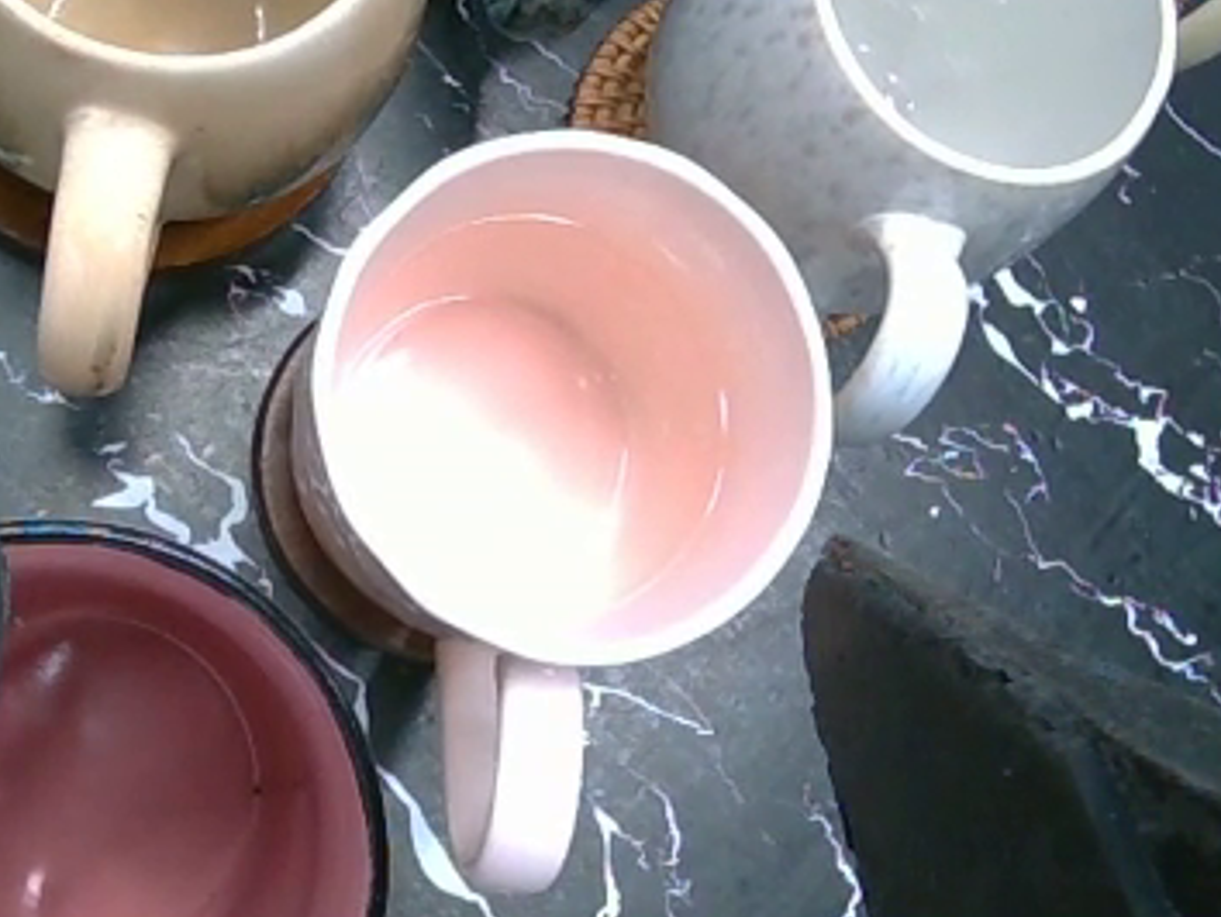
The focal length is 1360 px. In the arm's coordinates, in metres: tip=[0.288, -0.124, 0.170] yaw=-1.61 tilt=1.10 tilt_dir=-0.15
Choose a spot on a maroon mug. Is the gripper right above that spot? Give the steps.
Maroon mug: pixel (156, 908)
Going straight down, the gripper lands at: (258, 632)
Gap right in the image ≈ -0.020 m
Gap up in the image ≈ -0.057 m
Image right, in the arm's axes = (cos(yaw), sin(yaw)) = (cos(-1.61), sin(-1.61)) = (-0.039, -0.999)
Image up, in the arm's axes = (-sin(yaw), cos(yaw)) = (0.999, -0.039)
Move = gap right × image right + gap up × image up = -0.020 × (-0.039, -0.999) + (-0.057) × (0.999, -0.039) = (-0.056, 0.022) m
New position = tip + move = (0.288, -0.124) + (-0.056, 0.022) = (0.232, -0.102) m
Length of the move = √((-0.056)² + 0.022²) = 0.060 m
Lined up (within 0.02 m)? 0.060 ≥ 0.02, so no
